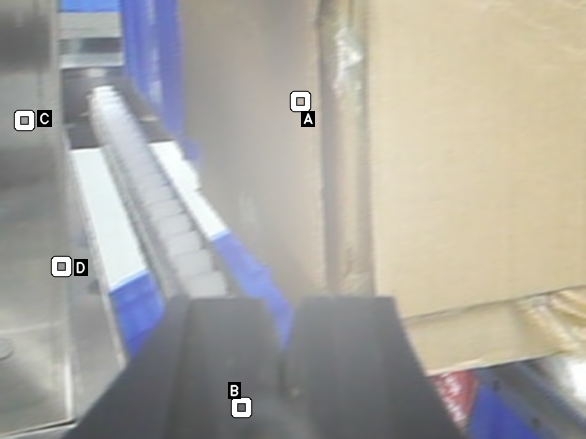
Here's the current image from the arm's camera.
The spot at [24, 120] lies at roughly 27.5 centimeters from the camera.
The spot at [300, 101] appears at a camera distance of 38.8 centimeters.
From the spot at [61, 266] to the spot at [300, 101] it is 13.5 centimeters.
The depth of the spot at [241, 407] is 9.4 centimeters.
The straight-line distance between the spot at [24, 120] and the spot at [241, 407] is 20.4 centimeters.
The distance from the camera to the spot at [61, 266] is 30.7 centimeters.
